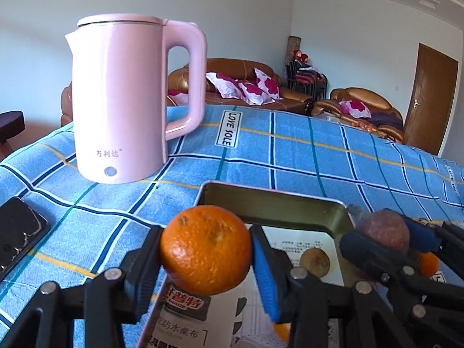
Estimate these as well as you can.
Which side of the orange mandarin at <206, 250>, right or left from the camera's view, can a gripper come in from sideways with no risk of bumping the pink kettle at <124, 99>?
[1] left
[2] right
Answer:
2
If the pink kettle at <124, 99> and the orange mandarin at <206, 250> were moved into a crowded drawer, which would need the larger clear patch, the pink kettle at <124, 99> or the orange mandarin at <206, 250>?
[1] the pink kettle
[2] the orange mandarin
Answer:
1
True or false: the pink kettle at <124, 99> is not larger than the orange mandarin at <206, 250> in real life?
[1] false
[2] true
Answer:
1
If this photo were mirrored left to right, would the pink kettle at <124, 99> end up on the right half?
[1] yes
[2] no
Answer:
1
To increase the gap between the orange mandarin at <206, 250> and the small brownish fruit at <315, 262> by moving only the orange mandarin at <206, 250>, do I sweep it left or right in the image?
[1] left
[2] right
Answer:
1
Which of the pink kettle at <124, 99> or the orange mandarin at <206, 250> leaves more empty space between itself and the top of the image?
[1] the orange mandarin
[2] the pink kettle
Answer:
1
